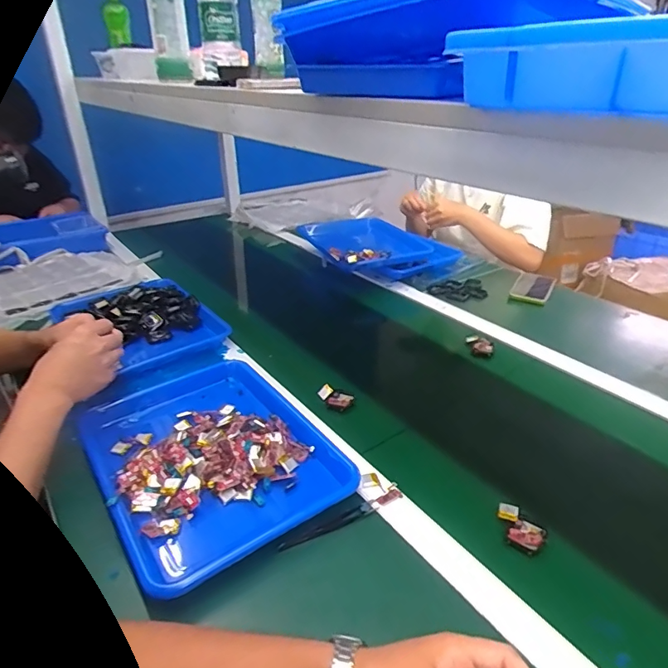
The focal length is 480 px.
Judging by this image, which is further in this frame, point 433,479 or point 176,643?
point 433,479

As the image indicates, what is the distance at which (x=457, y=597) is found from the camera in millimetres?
454

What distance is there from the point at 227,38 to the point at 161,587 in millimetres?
782

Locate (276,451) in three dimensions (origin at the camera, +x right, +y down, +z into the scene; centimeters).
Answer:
(-6.9, 14.0, 57.5)

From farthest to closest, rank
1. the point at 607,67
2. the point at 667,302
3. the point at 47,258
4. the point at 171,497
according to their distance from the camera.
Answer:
the point at 667,302 > the point at 47,258 > the point at 171,497 > the point at 607,67

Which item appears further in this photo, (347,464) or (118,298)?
(118,298)

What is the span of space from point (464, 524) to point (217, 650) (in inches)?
11.50

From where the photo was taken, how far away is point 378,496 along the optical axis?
0.560m

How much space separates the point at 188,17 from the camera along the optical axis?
89.3 centimetres

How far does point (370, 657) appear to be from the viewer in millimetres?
352

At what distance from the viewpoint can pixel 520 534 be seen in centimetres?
50.9

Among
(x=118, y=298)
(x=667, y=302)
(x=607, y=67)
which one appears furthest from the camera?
(x=667, y=302)

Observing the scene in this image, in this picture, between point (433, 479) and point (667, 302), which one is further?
point (667, 302)

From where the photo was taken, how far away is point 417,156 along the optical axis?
0.416m

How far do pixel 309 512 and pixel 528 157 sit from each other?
15.38 inches

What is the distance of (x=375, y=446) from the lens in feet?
2.105

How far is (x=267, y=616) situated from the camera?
0.463m

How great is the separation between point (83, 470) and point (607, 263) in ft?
7.899

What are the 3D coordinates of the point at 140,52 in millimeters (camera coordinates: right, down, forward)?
(-441, -640, 1101)

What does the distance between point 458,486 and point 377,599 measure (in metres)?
0.165

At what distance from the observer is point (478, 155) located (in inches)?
13.99

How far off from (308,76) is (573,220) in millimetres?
2240

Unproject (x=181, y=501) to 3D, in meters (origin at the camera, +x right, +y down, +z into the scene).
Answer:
(-0.170, 0.186, 0.537)
